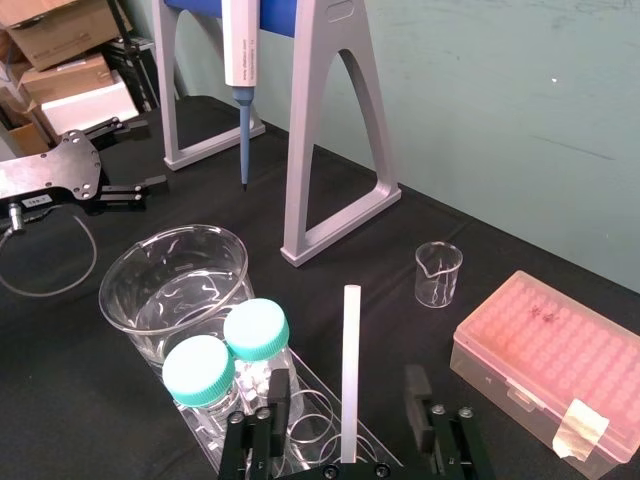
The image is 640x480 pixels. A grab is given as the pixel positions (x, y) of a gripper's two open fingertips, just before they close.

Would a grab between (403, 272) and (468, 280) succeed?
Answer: Yes

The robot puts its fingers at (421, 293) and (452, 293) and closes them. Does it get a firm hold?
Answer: No

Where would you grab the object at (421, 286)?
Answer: [[402, 275], [469, 286]]

